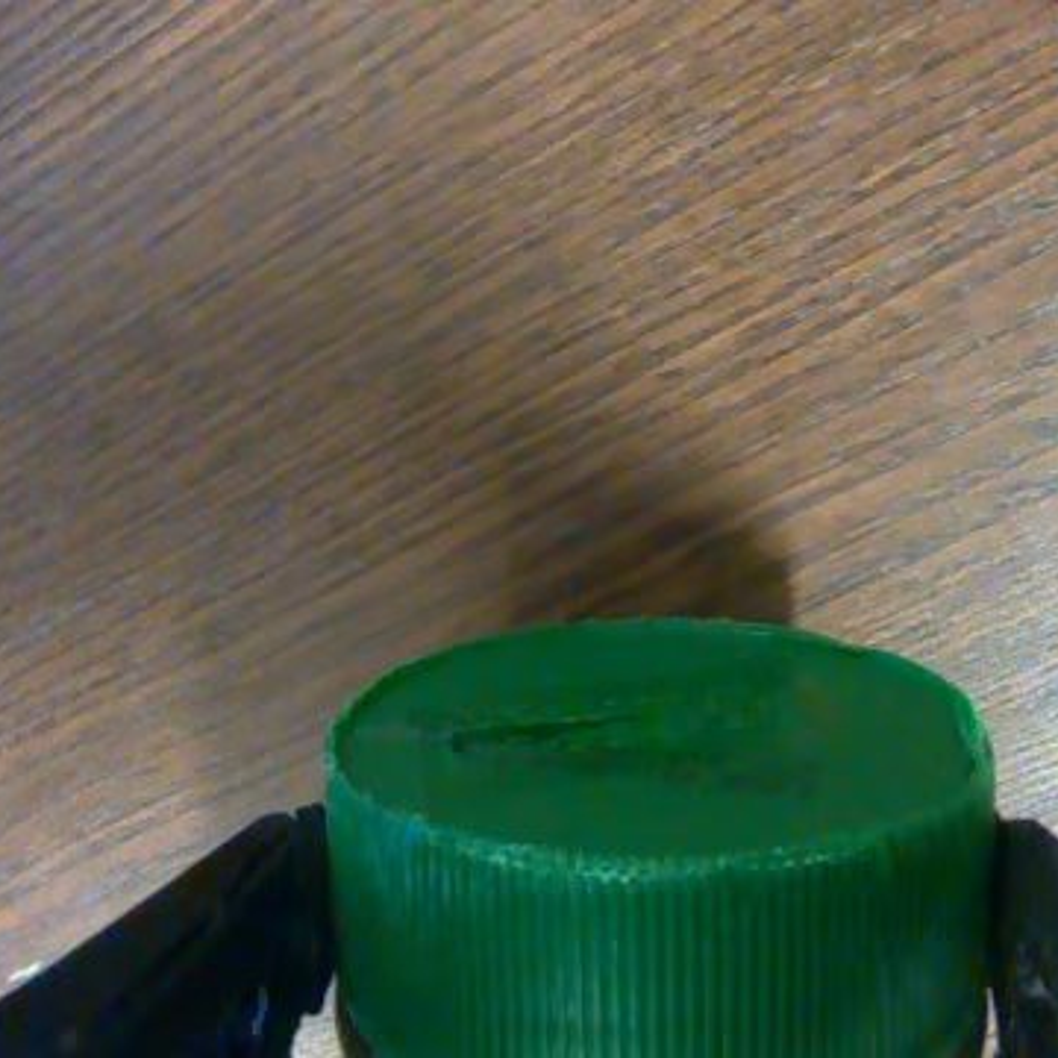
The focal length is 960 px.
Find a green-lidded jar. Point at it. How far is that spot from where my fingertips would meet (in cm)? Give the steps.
Where the fingertips would meet: pixel (630, 875), depth ≈ 9.5 cm
Green-lidded jar: pixel (662, 806), depth ≈ 7.5 cm
Forward = object depth - fingertip depth = 7.5 - 9.5 = -2.0 cm
Right of the fingertips ≈ 0.3 cm
Down from the fingertips ≈ -1.3 cm
Straight-line distance = √(forward² + right² + down²) = √((-2.0)² + 0.3² + (-1.3)²) = 2.4 cm
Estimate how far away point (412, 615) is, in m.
0.137
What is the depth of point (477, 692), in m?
0.098
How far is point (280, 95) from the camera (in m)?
0.126
